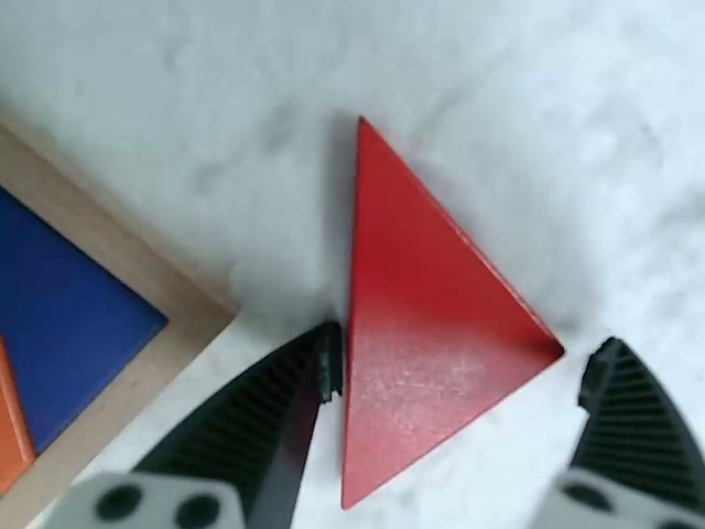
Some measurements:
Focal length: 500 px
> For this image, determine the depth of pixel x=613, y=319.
Depth: 125mm.
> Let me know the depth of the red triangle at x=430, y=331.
It's about 112mm away.
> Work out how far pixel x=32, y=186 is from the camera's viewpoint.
Estimated at 94mm.
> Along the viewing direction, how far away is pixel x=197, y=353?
Roughly 110mm.
